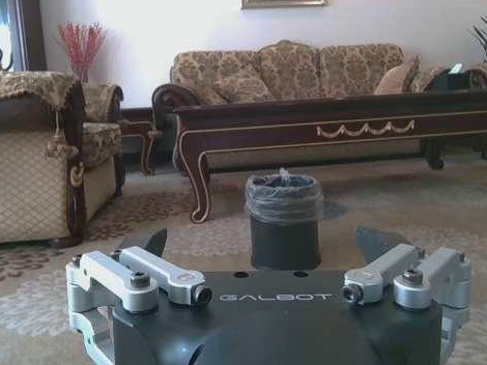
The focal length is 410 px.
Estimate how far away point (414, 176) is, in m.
2.428
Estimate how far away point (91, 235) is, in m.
1.684
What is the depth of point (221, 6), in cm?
371.9
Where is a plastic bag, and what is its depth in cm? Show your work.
Position in the image: (284, 198)
Endpoints: (246, 196), (322, 196)
Span in pixels = 322 - 246 = 76 px
Physical span ≈ 23.3 cm
Depth = focal length * physical span / span in pixels = 410 * 23.3 / 76 = 125.7 cm
